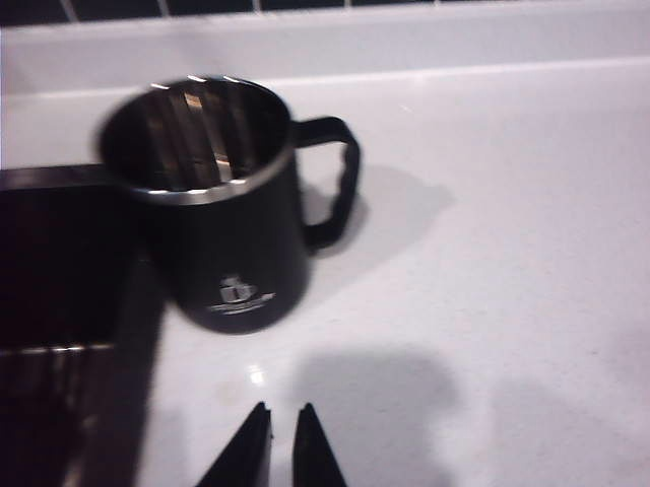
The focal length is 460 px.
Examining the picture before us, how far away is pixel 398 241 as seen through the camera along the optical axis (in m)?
0.301

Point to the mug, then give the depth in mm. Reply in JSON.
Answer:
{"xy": [229, 238], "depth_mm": 198}

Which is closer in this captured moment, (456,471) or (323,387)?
(456,471)

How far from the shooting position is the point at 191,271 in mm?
212

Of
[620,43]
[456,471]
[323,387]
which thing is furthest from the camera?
[620,43]

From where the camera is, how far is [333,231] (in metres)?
0.267

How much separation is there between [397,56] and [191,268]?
303 millimetres

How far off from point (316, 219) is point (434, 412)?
0.480ft

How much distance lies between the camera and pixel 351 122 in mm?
389

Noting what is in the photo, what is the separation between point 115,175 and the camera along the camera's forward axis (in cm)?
18.5

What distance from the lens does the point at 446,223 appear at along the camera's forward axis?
31.0cm

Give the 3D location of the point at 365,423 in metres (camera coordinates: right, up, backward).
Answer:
(0.017, -0.088, -0.225)

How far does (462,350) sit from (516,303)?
0.152ft

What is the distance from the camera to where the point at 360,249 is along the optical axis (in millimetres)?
298

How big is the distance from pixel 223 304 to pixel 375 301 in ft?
0.292

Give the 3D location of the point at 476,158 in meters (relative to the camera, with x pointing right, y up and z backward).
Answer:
(0.111, 0.064, -0.353)

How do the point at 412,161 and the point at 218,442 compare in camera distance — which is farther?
the point at 412,161

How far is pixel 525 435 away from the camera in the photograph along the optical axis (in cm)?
21.9
